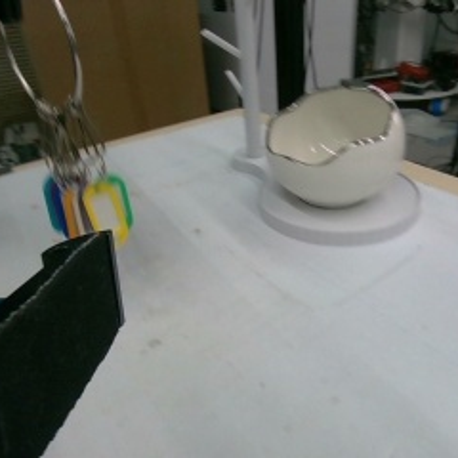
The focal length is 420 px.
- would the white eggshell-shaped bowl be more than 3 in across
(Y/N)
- Y
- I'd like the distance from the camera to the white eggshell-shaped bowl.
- 17.6 in
